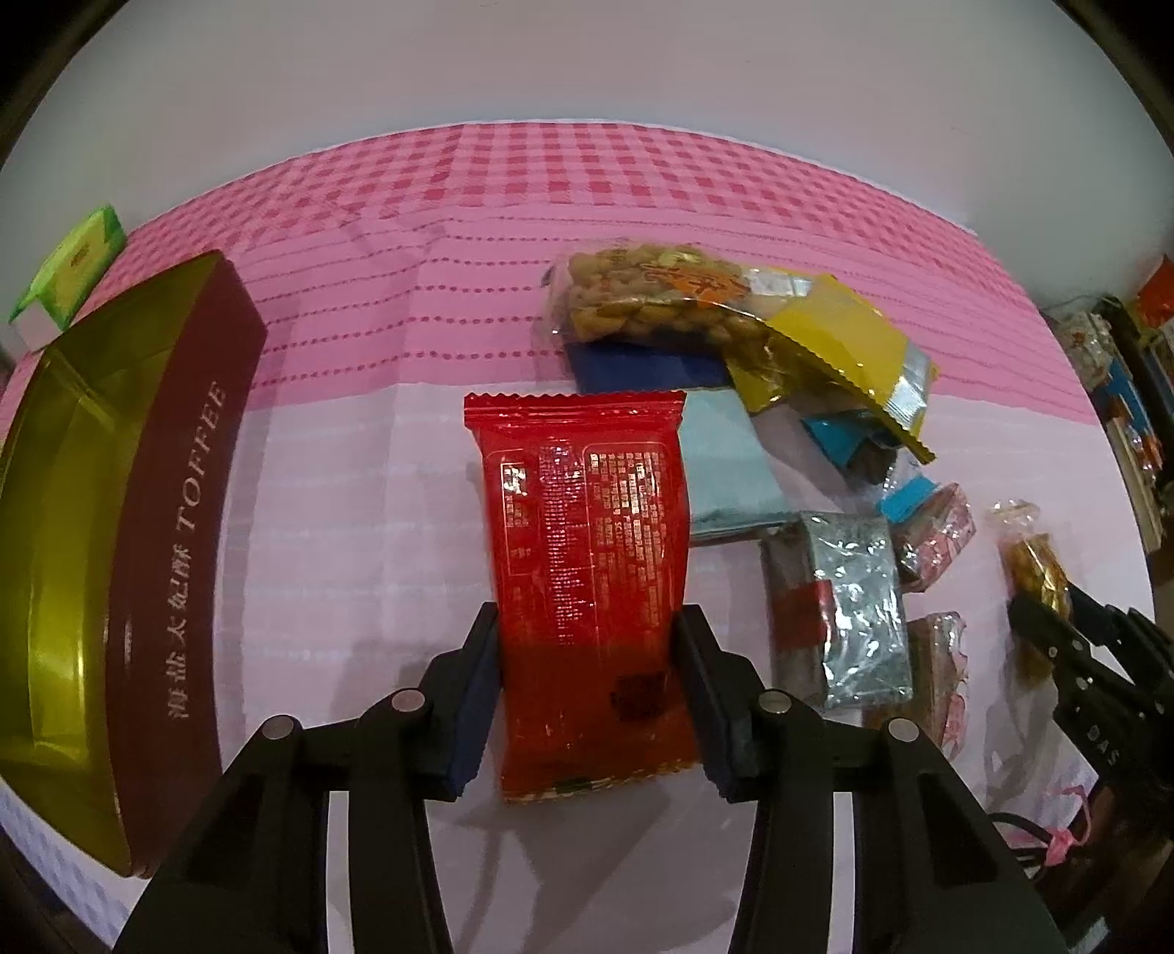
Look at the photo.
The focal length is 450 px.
(1) Trimming the image upward from its lower edge, which of the yellow packet near [830, 345] or the red snack packet near [588, 528] is the last to be trimmed off?
Solution: the yellow packet
(2) If a robot wrongly reported which side of the yellow packet near [830, 345] the red snack packet near [588, 528] is on, what did it report, right or left?
Solution: right
(3) If this picture were rotated 180 degrees, would the red snack packet near [588, 528] end up to the right or left of the yellow packet near [830, 345]?
Solution: right
(4) If the photo is cropped starting at the lower edge, would the silver packet near [850, 595] be removed before the yellow packet near [830, 345]?
Solution: yes
